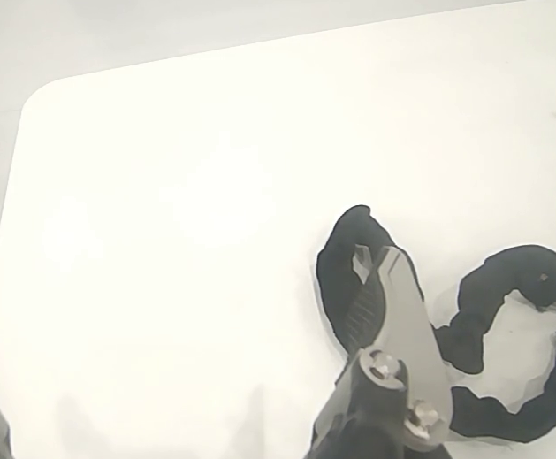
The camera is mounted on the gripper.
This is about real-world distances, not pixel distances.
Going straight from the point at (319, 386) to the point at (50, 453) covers 18.5 centimeters.
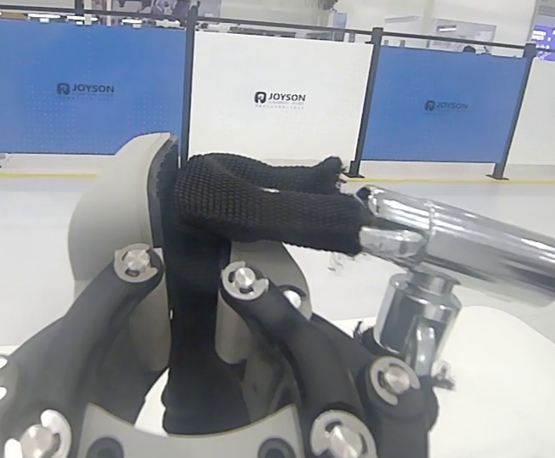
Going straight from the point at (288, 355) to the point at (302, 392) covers 0.9 centimeters.
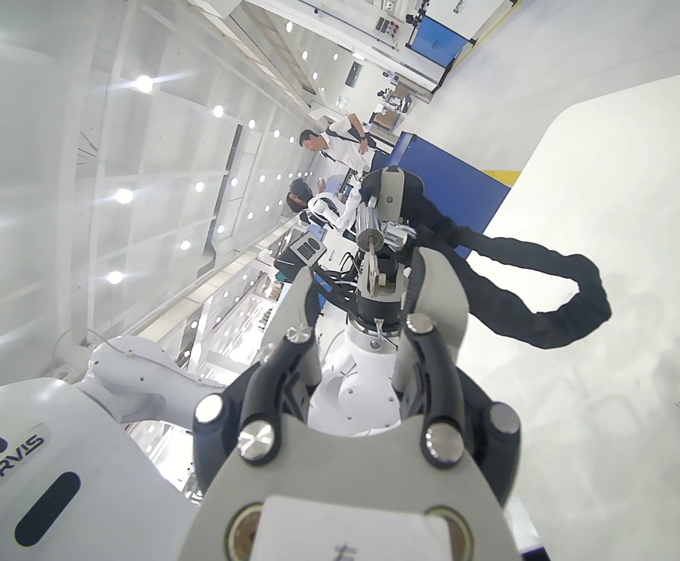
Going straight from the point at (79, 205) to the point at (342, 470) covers 409.9 centimeters.
